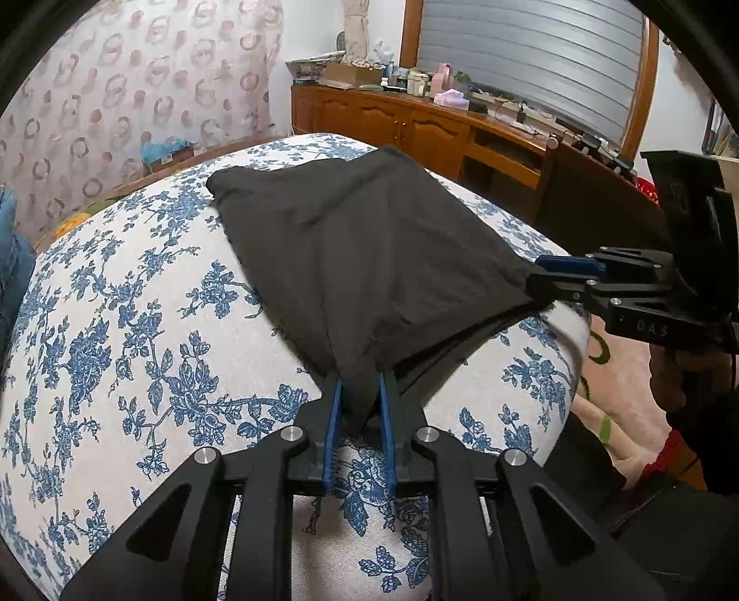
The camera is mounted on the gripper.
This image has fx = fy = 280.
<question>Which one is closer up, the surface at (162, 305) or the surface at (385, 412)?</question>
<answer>The surface at (385, 412)</answer>
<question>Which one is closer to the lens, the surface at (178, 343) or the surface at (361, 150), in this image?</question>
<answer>The surface at (178, 343)</answer>
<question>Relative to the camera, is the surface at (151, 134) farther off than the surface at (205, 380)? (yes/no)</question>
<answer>Yes</answer>
